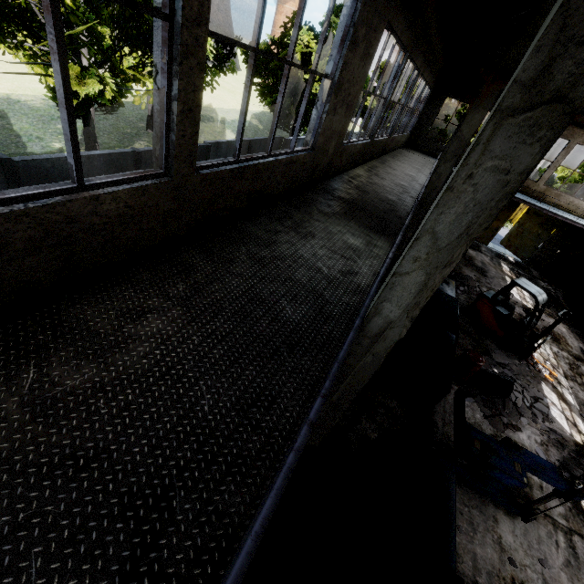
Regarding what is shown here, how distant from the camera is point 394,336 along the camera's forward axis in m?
3.31

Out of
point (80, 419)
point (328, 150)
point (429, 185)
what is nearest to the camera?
point (80, 419)

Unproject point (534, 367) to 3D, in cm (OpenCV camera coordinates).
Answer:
(952, 296, 1147)

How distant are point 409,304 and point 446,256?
2.02 feet

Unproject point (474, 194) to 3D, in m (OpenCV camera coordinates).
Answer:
(1.49, -0.79, 2.39)

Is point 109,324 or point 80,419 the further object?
point 109,324

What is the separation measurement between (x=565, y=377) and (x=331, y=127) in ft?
43.5

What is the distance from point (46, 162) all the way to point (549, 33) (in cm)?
812

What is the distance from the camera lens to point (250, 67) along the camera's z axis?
353 cm

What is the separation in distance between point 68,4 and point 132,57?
2.30 m

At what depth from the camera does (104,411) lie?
6.82ft

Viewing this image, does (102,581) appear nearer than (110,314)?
Yes

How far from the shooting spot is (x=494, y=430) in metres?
8.42

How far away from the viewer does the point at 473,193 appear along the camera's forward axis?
7.84 feet

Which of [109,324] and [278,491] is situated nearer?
[278,491]

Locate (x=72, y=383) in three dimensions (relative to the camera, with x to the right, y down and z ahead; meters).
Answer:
(-1.62, 0.68, 2.16)

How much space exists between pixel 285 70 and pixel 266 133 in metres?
31.4

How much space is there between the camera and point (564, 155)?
1811cm

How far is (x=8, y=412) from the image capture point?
1.91m

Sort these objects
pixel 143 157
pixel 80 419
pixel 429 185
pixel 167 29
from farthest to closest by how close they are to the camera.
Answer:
pixel 429 185, pixel 143 157, pixel 167 29, pixel 80 419

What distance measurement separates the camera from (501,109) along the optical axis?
2.09m

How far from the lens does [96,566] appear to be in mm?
1512

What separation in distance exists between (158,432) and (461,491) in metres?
7.62
